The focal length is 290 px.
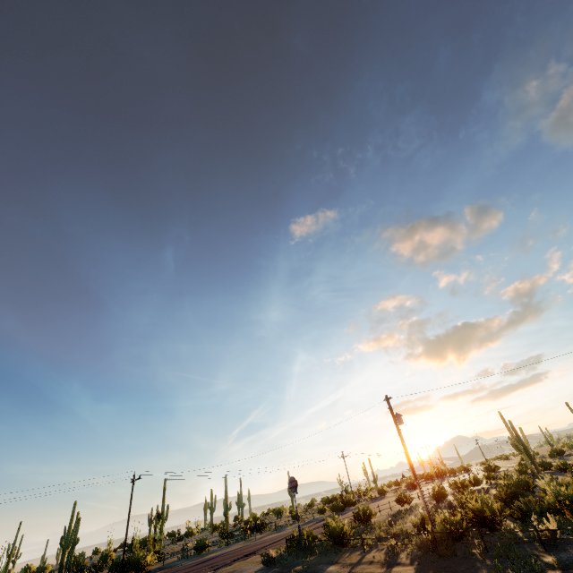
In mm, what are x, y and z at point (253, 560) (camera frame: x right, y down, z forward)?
(-2522, 21177, 22109)

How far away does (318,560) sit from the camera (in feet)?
61.2

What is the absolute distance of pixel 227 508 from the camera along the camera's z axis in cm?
4575

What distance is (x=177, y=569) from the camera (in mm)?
24516

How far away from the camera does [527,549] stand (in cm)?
1323

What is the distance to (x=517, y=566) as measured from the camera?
1095cm

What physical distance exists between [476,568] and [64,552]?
165ft

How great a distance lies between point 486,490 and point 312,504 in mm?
57667

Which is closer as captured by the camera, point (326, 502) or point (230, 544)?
point (230, 544)

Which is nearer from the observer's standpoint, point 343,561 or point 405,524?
point 343,561

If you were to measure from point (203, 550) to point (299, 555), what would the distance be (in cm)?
1764

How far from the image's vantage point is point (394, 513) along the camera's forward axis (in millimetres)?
32031

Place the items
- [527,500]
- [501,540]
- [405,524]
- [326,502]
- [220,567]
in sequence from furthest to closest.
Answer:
[326,502], [405,524], [220,567], [527,500], [501,540]

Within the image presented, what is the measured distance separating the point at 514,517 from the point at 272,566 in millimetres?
15504

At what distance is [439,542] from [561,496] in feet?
27.4

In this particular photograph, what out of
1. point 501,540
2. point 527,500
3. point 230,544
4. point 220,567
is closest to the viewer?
point 501,540

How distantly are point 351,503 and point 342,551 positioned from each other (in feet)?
113

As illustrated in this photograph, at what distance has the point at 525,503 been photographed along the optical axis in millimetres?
17844

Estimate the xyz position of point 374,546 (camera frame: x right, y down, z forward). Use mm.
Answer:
(5925, 17475, 19250)

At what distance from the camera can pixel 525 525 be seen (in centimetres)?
1619

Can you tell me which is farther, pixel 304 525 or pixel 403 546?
pixel 304 525

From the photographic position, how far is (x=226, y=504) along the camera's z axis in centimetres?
4606

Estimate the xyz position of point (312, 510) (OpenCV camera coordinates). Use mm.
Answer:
(5428, 46088, 58875)
